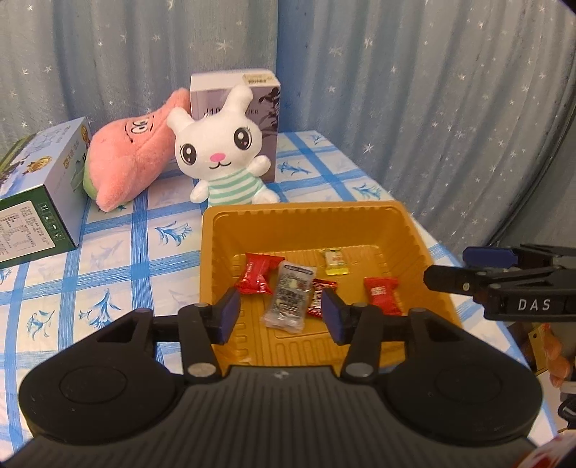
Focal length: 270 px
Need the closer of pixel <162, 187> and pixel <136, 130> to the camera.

pixel <136, 130>

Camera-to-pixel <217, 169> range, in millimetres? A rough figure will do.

341 mm

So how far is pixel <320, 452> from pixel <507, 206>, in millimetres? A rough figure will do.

1300 mm

